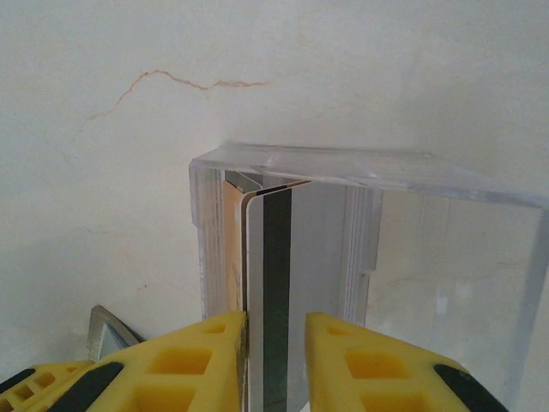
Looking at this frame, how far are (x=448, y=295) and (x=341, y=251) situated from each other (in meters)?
0.05

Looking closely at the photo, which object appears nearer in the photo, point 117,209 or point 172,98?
point 172,98

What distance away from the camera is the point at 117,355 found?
67 mm

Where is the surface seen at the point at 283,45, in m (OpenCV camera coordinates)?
(0.004, -0.067, 0.139)

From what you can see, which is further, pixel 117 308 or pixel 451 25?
pixel 117 308

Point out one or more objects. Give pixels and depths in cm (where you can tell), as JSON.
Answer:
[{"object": "credit card", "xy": [276, 249], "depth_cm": 9.7}, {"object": "clear case", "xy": [403, 184]}]

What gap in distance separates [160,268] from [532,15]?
0.20 meters

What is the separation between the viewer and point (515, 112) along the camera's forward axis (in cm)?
11.2

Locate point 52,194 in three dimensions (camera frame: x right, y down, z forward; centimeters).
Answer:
(-15.0, -0.8, 22.8)

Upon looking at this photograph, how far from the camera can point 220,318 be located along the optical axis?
84 mm

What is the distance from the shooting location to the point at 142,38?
16.8 centimetres

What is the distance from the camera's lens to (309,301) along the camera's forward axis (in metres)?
0.11

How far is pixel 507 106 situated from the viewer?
112 mm

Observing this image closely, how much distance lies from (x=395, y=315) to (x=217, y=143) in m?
0.11

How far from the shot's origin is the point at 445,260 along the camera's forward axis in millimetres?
131

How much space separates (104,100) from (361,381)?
19.3 centimetres

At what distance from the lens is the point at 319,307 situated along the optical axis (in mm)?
120

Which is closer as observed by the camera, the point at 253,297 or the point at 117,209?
the point at 253,297
